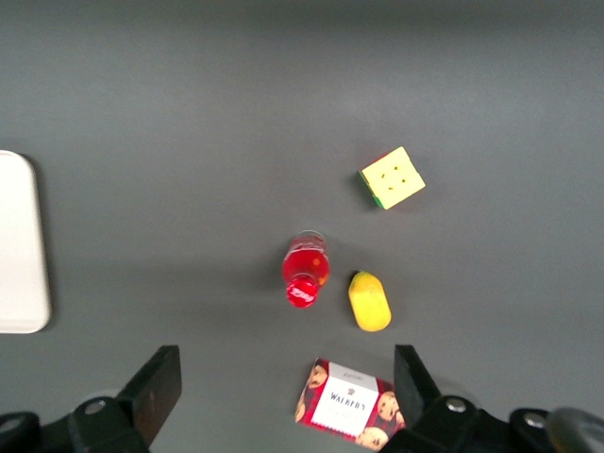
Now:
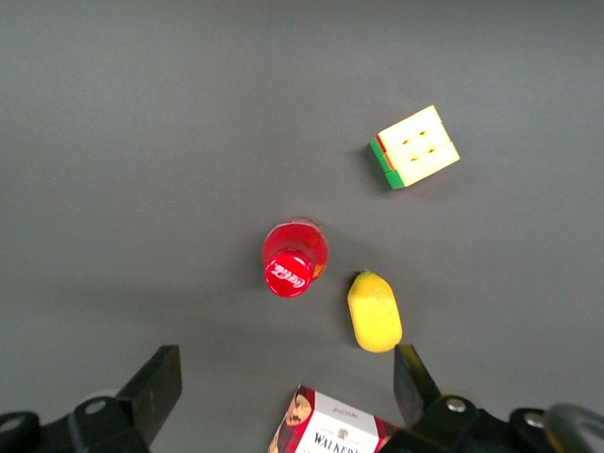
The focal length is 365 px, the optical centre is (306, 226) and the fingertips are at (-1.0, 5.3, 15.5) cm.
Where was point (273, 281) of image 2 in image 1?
[292, 298]
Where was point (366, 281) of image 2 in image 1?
[361, 280]
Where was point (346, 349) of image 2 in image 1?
[350, 329]
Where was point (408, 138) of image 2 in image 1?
[384, 172]
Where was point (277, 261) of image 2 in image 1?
[294, 286]
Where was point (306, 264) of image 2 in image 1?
[313, 285]
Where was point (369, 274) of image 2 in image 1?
[363, 273]
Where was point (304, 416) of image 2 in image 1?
[321, 381]
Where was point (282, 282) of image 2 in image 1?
[298, 299]
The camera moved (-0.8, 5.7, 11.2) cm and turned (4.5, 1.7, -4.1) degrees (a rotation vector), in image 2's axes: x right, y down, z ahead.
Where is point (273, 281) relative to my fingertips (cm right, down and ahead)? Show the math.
In image 1: (292, 298)
Lens distortion: small
With the camera's turn undone = (292, 298) rotated by (-4.5, -1.7, 4.1) degrees = (275, 327)
Shift in y = 327 - 281 = 46 px
Pixels from centre = 327 - 226 = 101 px
Depth = (focal length * move down - pixels from centre * move ahead) / shift = (365 * 5.7 - 101 * 11.2) / 46 = (2080.5 - 1131.2) / 46 = 949.3 / 46 = 20.6 cm
Right of the camera = (x - centre x) * depth / focal length = (273 - 306) * 20.6 / 365 = -1.9 cm
Down from the camera = (y - centre y) * depth / focal length = (281 - 226) * 20.6 / 365 = 3.1 cm
From the fingertips = (right, down, depth) - fingertips = (-1.9, 3.1, 20.6) - (-1.0, 5.3, 15.5) = (-0.9, -2.2, 5.1) cm
If I closed now, would that point be between the fingertips? no
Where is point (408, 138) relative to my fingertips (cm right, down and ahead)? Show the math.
In image 1: (384, 172)
Lens distortion: small
With the camera's turn undone = (384, 172) rotated by (-4.5, -1.7, 4.1) degrees = (375, 206)
Shift in y = 206 - 138 = 68 px
Pixels from centre = 206 - 226 = -20 px
Depth = (focal length * move down - pixels from centre * move ahead) / shift = (365 * 5.7 - (-20) * 11.2) / 68 = (2080.5 - (-224)) / 68 = 2304.5 / 68 = 33.9 cm
Right of the camera ~ 9.5 cm
Down from the camera ~ -8.3 cm
From the fingertips = (right, down, depth) - fingertips = (9.5, -8.3, 33.9) - (-1.0, 5.3, 15.5) = (10.5, -13.6, 18.4) cm
If I closed now, would that point be between the fingertips? no
